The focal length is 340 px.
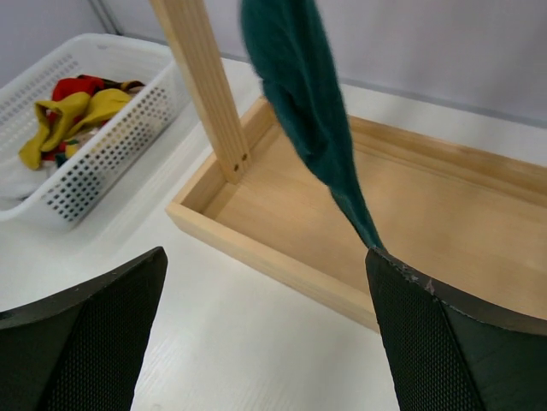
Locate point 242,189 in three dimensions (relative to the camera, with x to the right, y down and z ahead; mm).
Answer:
(-44, -26, 472)

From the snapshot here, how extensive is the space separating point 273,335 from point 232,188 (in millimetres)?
210

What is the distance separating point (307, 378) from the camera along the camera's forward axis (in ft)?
1.083

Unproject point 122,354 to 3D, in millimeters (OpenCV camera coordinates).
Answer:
(-49, 47, 107)

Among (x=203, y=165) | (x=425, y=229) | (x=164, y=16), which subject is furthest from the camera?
(x=203, y=165)

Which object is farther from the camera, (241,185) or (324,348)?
(241,185)

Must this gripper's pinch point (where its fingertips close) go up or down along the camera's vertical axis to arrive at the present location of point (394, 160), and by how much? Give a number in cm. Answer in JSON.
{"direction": "up", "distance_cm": 8.5}

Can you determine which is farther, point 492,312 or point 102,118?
point 102,118

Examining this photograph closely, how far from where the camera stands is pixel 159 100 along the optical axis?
0.521 m

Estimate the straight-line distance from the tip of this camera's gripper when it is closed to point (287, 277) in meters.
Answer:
0.222

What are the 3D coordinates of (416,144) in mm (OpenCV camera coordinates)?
(178, -80, 414)

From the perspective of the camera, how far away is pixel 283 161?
490 mm

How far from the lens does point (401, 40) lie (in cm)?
49.5

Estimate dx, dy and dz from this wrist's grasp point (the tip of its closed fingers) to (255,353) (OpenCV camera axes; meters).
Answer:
(-0.016, 0.132, 0.203)

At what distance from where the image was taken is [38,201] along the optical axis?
15.47 inches

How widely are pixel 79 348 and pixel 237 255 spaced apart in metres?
0.317

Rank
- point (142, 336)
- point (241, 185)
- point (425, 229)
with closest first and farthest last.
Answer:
point (142, 336)
point (425, 229)
point (241, 185)

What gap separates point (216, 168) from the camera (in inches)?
17.86

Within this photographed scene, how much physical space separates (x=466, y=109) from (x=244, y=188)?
367 millimetres

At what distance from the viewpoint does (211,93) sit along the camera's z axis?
36.6 cm

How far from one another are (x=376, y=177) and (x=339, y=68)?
25.3 centimetres

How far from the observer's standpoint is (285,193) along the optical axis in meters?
0.457

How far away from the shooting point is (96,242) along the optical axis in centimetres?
46.8

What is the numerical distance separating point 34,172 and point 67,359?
58.2 cm

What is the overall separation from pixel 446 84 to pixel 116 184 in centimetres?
53.6

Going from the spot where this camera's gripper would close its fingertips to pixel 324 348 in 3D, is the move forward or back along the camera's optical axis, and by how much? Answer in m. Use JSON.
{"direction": "forward", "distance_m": 0.194}
